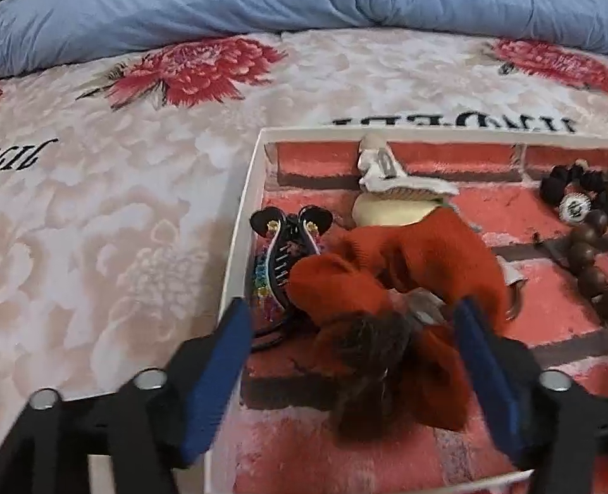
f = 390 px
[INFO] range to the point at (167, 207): 27 centimetres
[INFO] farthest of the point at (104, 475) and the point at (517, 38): the point at (517, 38)
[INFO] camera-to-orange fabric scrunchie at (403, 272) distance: 15 centimetres
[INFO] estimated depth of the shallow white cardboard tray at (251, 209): 23 centimetres
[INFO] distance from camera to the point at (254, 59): 50 centimetres
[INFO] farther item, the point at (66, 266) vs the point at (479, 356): the point at (66, 266)
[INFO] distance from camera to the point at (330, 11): 56 centimetres
